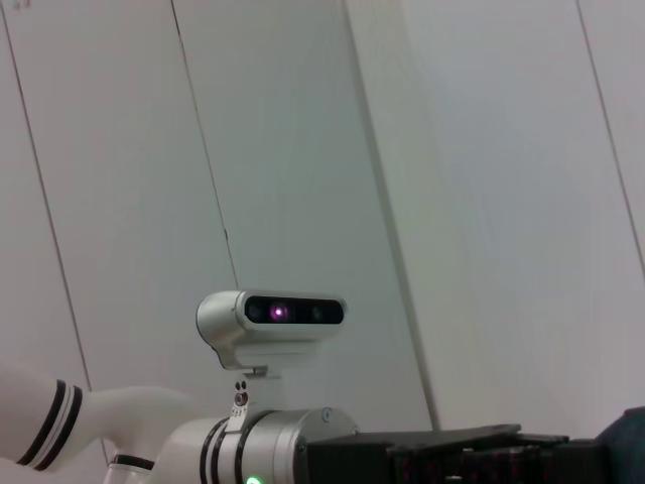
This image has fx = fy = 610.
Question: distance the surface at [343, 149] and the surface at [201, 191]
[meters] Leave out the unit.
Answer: 0.257

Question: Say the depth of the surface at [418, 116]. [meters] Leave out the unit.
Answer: 0.863

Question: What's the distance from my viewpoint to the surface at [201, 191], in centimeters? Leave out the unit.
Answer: 104.8

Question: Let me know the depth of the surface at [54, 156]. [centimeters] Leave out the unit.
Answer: 102.4

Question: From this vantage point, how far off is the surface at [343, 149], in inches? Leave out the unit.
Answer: 42.2

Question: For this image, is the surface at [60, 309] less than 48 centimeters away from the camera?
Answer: No

